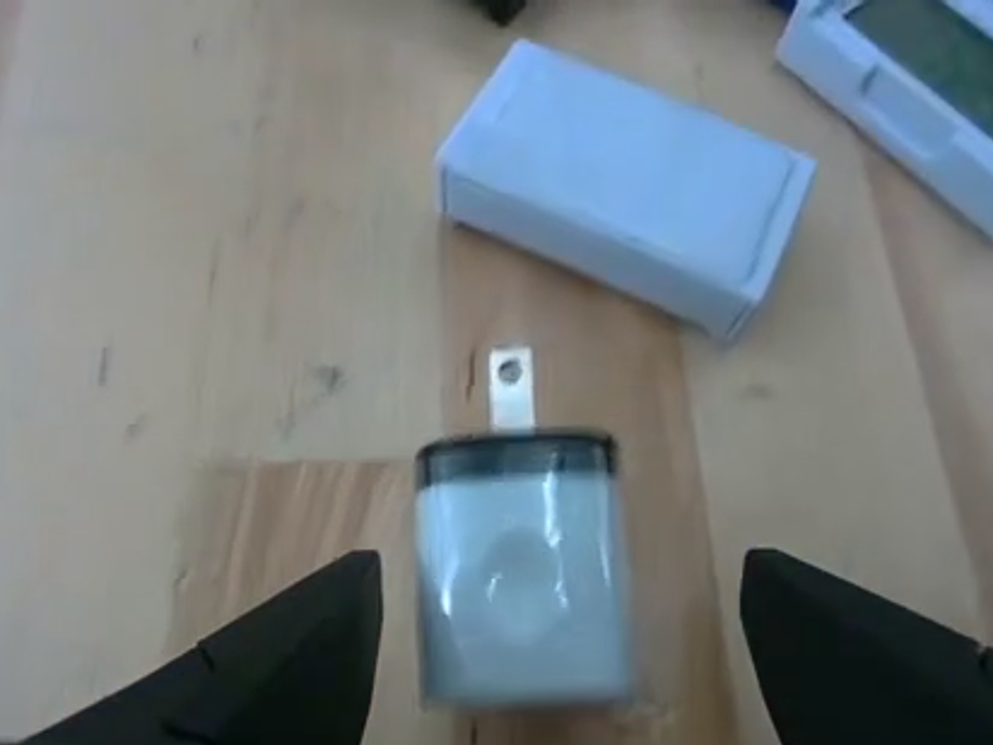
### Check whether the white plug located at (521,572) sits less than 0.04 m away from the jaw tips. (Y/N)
Y

